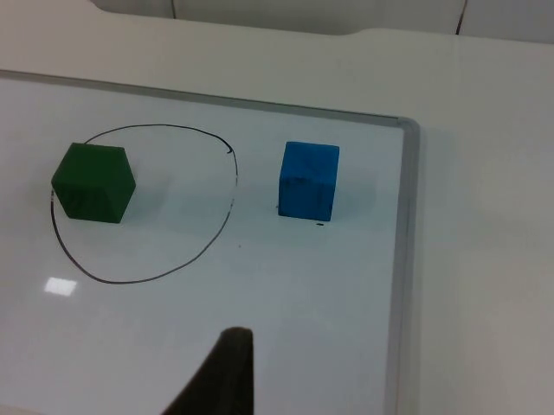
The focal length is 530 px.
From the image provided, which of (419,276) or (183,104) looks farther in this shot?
(183,104)

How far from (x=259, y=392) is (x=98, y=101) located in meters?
0.391

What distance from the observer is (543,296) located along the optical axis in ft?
1.426

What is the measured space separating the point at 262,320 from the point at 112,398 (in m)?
0.122

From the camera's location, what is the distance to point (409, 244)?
0.467 m

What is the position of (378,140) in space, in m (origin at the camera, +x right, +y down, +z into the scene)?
(0.108, -0.087, 0.556)

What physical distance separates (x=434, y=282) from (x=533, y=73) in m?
0.348

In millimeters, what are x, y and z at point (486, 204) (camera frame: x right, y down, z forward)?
(198, -17, 502)

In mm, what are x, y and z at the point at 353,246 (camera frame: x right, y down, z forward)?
(68, 21, 464)

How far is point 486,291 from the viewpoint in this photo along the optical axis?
1.437 feet

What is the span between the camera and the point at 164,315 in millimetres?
421

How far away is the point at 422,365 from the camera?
396 millimetres

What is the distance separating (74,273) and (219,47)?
371mm

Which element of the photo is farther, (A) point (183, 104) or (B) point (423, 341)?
(A) point (183, 104)

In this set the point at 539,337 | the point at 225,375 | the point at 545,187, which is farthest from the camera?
the point at 545,187

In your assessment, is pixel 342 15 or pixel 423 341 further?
pixel 342 15

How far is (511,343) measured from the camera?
1.337 feet

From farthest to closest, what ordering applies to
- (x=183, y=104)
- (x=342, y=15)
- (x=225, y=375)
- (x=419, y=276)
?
1. (x=342, y=15)
2. (x=183, y=104)
3. (x=419, y=276)
4. (x=225, y=375)

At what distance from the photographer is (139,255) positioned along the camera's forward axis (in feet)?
1.509

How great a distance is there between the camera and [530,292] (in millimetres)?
438

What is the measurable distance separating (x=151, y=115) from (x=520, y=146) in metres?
0.396

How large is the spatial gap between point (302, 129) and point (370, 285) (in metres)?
0.208

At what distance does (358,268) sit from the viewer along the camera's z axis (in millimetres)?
449
